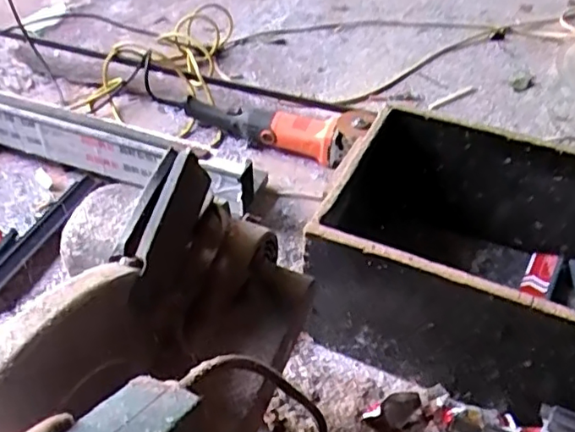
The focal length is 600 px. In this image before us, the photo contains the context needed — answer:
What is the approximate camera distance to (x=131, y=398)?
28.6cm

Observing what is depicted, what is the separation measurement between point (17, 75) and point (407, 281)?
0.90m

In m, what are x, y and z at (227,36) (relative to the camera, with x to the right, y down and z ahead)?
(-0.128, -0.387, 1.286)

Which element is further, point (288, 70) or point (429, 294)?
point (288, 70)

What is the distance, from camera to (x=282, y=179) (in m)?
0.98

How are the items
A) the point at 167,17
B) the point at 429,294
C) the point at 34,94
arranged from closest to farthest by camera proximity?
the point at 429,294 → the point at 34,94 → the point at 167,17

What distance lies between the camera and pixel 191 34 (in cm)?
121.0

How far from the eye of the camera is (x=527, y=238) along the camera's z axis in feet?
2.79

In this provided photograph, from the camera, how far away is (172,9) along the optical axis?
140.7 centimetres

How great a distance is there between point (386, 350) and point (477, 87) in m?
0.71

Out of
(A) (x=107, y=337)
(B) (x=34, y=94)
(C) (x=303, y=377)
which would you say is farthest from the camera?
(B) (x=34, y=94)

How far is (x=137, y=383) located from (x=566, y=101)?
3.587 ft

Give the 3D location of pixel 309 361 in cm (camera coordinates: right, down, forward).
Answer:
(2.7, 17.7, 72.9)

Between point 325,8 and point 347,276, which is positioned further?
point 325,8

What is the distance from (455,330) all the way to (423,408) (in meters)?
0.11

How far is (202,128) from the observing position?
1065 mm

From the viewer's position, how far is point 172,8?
1.41m

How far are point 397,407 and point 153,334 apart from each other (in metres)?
0.35

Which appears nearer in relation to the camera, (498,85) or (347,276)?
(347,276)

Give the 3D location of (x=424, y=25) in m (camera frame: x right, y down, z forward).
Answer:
(0.313, -0.435, 1.368)

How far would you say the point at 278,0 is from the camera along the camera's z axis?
146.9 cm

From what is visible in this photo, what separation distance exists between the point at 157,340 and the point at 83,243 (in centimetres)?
12.9

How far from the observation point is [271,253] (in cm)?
52.3
